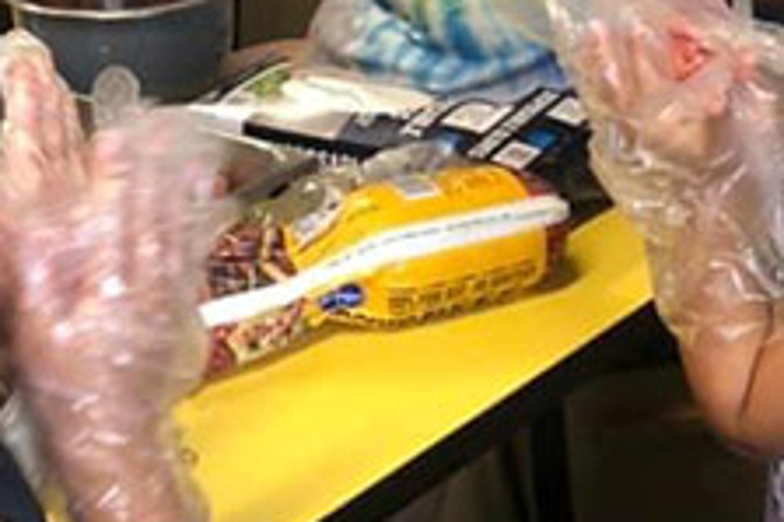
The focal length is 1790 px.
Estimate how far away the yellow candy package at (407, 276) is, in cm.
127.0
